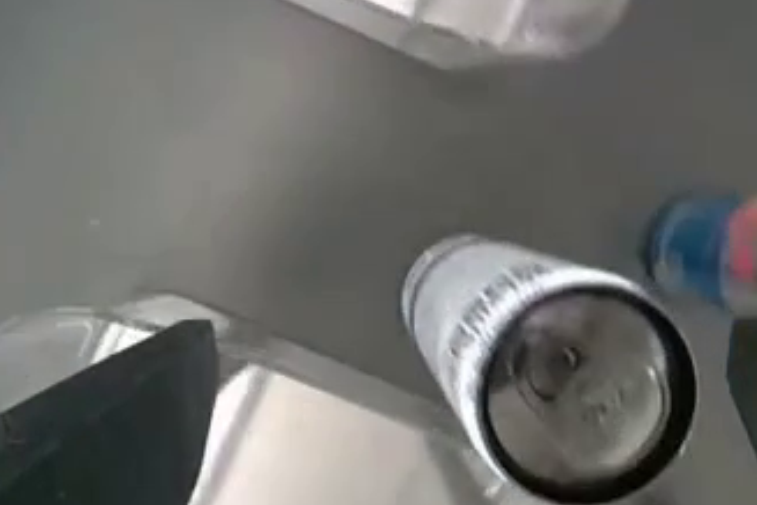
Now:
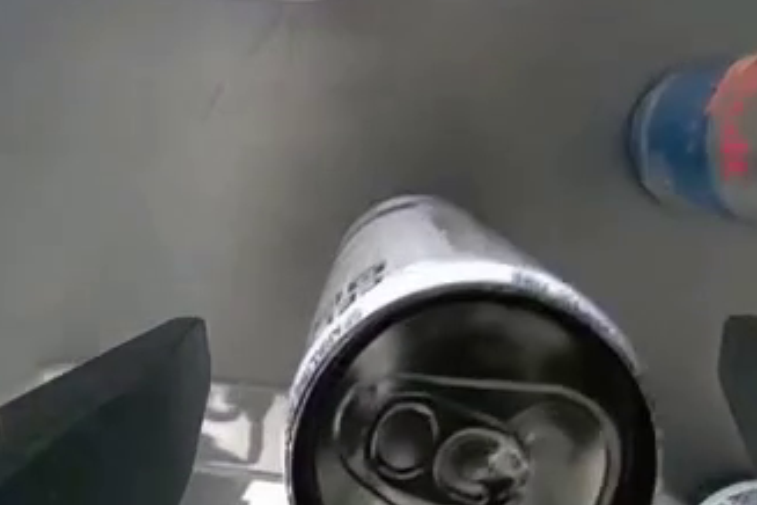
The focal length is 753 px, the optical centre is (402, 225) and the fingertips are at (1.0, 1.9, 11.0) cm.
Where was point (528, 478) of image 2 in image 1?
[616, 410]
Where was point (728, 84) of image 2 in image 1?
[744, 216]
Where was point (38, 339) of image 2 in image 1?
[136, 272]
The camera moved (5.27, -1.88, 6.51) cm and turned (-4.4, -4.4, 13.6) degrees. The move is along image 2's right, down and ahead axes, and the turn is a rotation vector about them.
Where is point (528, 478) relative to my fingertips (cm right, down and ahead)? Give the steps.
Same point in image 1: (616, 410)
Lens distortion: small
With the camera's turn undone = (616, 410) rotated by (4.4, 4.4, -13.6) degrees = (708, 292)
Shift in y = 292 - 478 = -186 px
Pixels from centre = 292 - 225 = 67 px
Depth = (focal length * move down - pixels from centre * move ahead) / shift = (753 * (-1.88) - 67 * 6.51) / (-186) = (-1415.64 - 436.17) / (-186) = -1851.81 / (-186) = 10.0 cm
Right of the camera = (x - centre x) * depth / focal length = (528 - 402) * 10.0 / 753 = 1.7 cm
Down from the camera = (y - centre y) * depth / focal length = (478 - 225) * 10.0 / 753 = 3.4 cm
From the fingertips = (right, down, depth) - fingertips = (1.7, 3.4, 10.0) - (1.0, 1.9, 11.0) = (0.7, 1.5, -1.0) cm
Would the fingertips close on that exact spot? maybe
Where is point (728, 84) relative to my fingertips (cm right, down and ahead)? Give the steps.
Same point in image 1: (744, 216)
Lens distortion: small
With the camera's turn undone = (744, 216) rotated by (4.4, 4.4, -13.6) degrees = (800, 66)
Shift in x = 800 - 728 = 72 px
Pixels from centre = 800 - 402 = 398 px
Depth = (focal length * move right - pixels from centre * move ahead) / shift = (753 * 5.27 - 398 * 6.51) / 72 = (3968.31 - 2590.98) / 72 = 1377.33 / 72 = 19.1 cm
Right of the camera = (x - centre x) * depth / focal length = (728 - 402) * 19.1 / 753 = 8.3 cm
Down from the camera = (y - centre y) * depth / focal length = (84 - 225) * 19.1 / 753 = -3.6 cm
From the fingertips = (right, down, depth) - fingertips = (8.3, -3.6, 19.1) - (1.0, 1.9, 11.0) = (7.3, -5.5, 8.1) cm
Would the fingertips close on that exact spot? no
